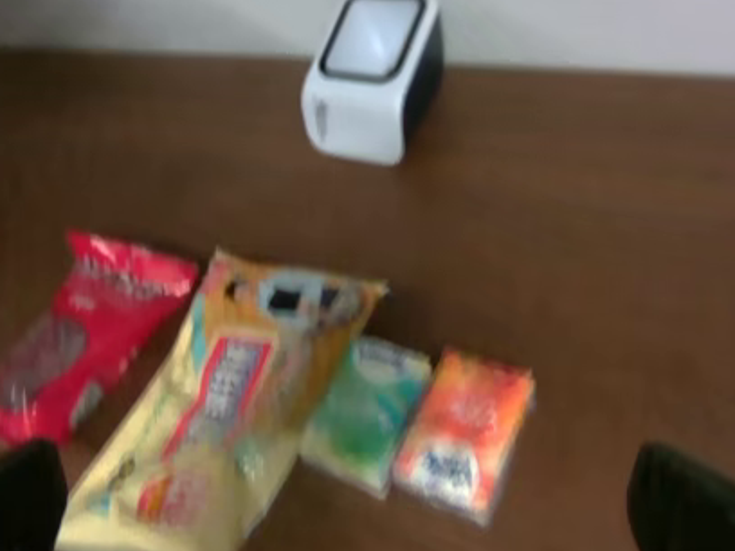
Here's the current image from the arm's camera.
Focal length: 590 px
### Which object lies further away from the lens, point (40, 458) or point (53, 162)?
point (53, 162)

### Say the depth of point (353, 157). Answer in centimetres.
48.8

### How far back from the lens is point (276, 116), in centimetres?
54.7

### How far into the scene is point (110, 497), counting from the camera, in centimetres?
29.1

